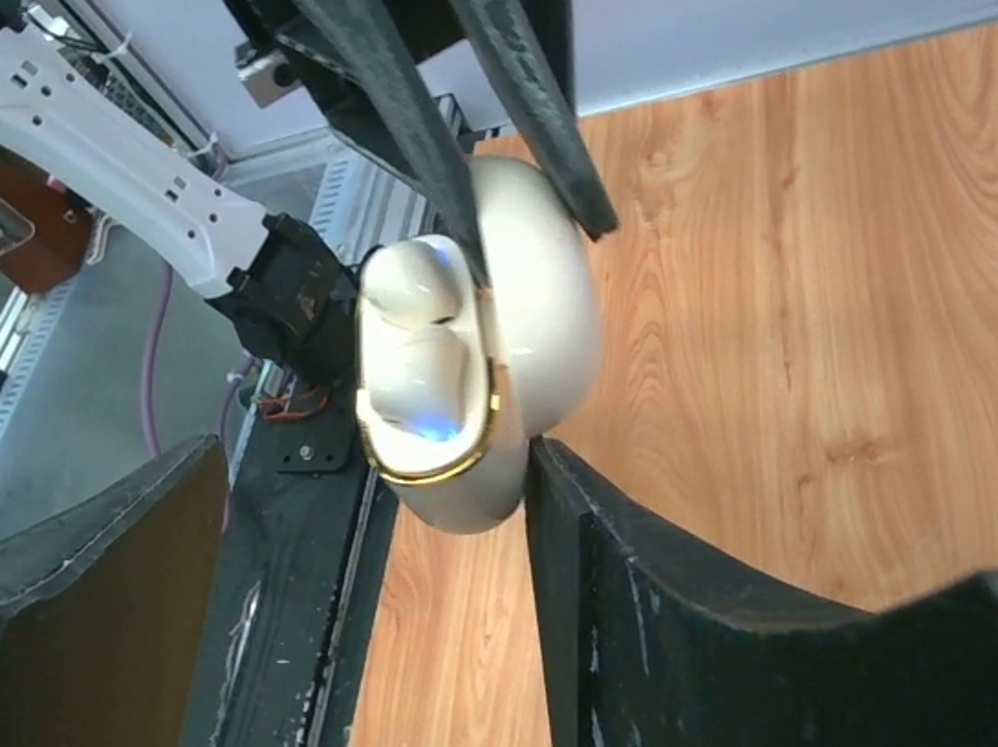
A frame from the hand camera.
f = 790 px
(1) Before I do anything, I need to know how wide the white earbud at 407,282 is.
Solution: 1.5 centimeters
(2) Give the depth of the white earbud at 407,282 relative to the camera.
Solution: 13.0 centimeters
